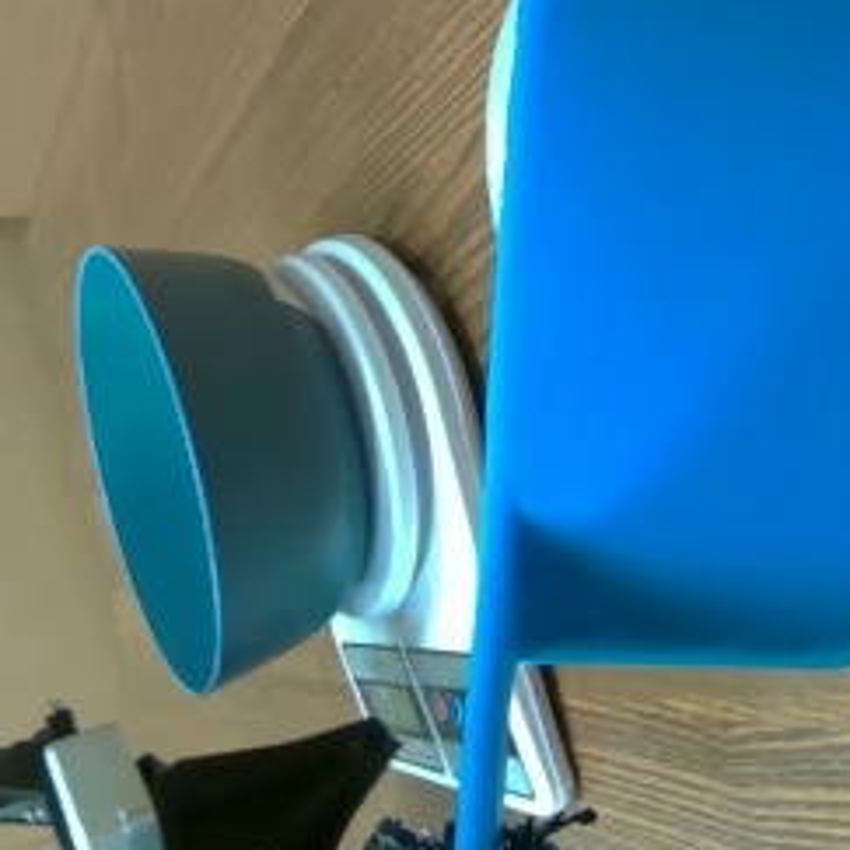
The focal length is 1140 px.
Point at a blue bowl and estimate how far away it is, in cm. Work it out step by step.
Pixel: (218, 411)
Endpoints: (178, 253), (278, 650)
Span in pixels = sqrt((278 - 178)**2 + (650 - 253)**2) = 409 px
Physical span ~ 13.6 cm
Distance from the camera = focal length * physical span / span in pixels = 1140 * 13.6 / 409 = 37.9 cm
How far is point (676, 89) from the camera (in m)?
0.07
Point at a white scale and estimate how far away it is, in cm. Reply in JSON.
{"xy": [407, 610], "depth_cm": 43.1}
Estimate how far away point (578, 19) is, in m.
0.07
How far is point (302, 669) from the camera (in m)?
0.64
